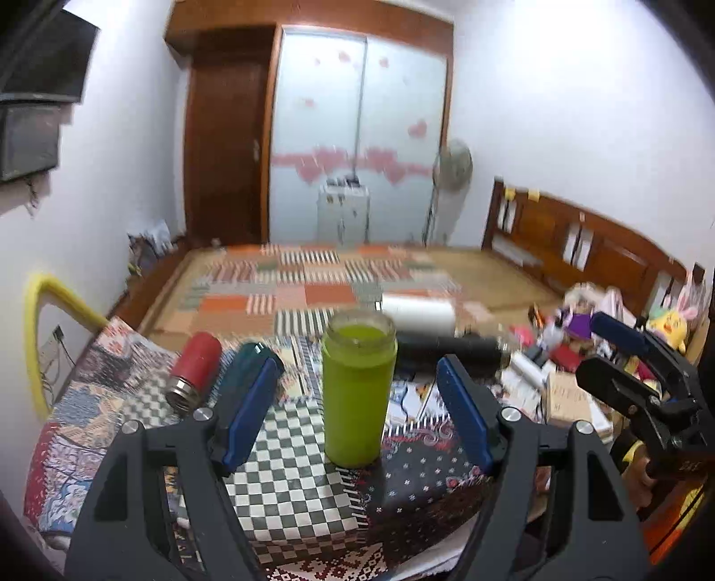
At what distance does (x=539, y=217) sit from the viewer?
4.298 ft

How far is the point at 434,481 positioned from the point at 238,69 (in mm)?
3143

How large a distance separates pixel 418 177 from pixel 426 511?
7.995ft

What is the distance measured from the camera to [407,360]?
0.390 m

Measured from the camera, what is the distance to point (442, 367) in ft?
0.365

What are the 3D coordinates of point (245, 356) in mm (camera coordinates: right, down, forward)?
(-144, 88, 324)

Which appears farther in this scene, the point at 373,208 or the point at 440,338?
the point at 373,208

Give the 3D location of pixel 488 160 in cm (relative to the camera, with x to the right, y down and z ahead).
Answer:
(94.6, -92.9, 168.2)

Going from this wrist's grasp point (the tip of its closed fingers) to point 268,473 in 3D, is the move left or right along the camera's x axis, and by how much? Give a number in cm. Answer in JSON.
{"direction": "left", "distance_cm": 9.9}

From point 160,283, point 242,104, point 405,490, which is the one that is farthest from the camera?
point 242,104

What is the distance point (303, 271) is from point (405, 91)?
185.3 centimetres

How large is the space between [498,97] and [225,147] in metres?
2.451

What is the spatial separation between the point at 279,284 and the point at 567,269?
1.430m

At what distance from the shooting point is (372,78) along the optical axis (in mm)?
1774

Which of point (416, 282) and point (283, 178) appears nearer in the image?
point (416, 282)

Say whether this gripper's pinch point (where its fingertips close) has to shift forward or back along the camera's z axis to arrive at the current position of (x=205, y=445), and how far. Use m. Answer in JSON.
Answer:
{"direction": "back", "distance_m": 0.069}

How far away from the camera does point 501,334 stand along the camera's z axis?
0.866m

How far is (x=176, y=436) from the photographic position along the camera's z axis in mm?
61

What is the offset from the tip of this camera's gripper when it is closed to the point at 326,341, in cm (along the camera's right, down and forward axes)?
(-2.4, 0.6, 7.8)

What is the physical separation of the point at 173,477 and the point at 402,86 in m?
2.598

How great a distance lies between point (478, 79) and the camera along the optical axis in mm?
1549

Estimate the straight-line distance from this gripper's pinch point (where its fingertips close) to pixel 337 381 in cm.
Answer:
8.7

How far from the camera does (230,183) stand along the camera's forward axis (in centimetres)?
241.4

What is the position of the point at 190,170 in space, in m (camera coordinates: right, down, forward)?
(-1.707, -1.194, 2.223)

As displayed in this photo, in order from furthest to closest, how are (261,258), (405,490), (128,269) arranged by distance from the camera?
1. (128,269)
2. (261,258)
3. (405,490)

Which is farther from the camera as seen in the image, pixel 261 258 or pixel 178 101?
pixel 178 101

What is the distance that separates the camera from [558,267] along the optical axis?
121.2 centimetres
